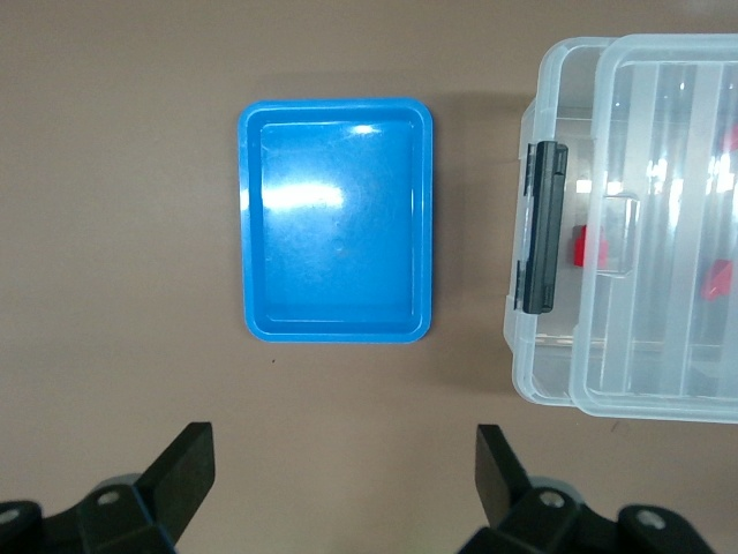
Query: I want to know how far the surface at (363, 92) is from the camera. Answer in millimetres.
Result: around 618 millimetres
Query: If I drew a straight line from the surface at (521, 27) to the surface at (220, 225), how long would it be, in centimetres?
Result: around 50.0 centimetres
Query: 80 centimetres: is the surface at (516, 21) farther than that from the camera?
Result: no
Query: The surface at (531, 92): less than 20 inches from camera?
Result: no
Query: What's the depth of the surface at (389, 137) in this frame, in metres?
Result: around 0.623 metres
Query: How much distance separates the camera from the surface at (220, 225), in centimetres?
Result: around 64.9 centimetres
